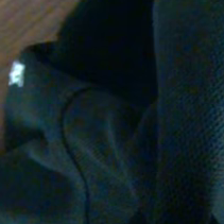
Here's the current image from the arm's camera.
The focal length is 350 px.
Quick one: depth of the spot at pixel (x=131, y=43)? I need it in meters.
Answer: 0.174 m
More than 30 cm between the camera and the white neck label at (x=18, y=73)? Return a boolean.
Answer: false
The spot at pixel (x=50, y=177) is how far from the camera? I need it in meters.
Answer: 0.218 m
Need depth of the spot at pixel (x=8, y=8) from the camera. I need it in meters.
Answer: 0.197 m
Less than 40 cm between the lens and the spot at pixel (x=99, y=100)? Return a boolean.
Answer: true
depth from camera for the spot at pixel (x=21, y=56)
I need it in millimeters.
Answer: 203 mm
